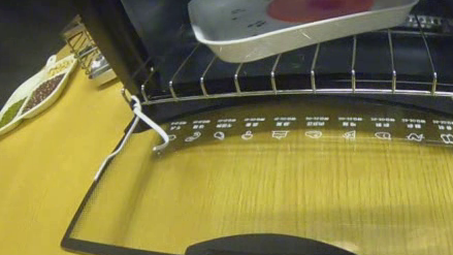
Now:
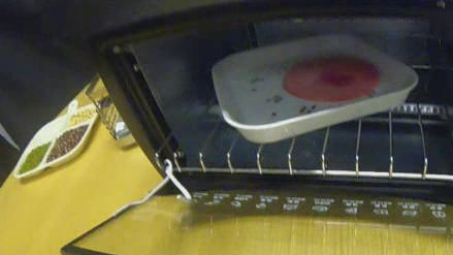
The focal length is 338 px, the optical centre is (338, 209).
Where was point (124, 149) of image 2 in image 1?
[99, 88]
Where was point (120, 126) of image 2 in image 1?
[96, 63]
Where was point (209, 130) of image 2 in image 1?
[184, 56]
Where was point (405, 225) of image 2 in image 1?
[410, 146]
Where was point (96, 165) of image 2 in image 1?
[70, 109]
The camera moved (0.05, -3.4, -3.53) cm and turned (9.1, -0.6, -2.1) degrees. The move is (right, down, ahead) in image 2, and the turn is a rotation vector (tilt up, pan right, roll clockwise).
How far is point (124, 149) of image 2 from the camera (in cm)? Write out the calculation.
Match in image 1: (99, 88)
Lens distortion: too large to triangulate
Depth by eye ≈ 35.5 cm
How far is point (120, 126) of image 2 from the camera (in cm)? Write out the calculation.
Match in image 1: (96, 63)
Lens distortion: too large to triangulate
Depth by eye ≈ 34.2 cm
